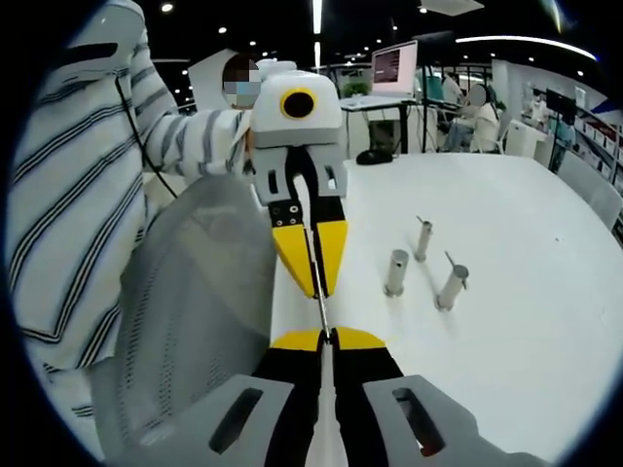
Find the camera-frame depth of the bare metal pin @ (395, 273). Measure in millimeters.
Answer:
around 215 mm
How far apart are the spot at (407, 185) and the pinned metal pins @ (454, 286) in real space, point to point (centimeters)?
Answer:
around 31.8 cm
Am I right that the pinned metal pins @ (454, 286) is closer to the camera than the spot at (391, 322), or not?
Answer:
yes
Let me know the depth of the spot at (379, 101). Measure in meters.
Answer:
around 0.580 m
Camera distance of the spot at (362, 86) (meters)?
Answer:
around 2.363 m
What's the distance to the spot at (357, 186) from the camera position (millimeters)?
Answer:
around 467 mm
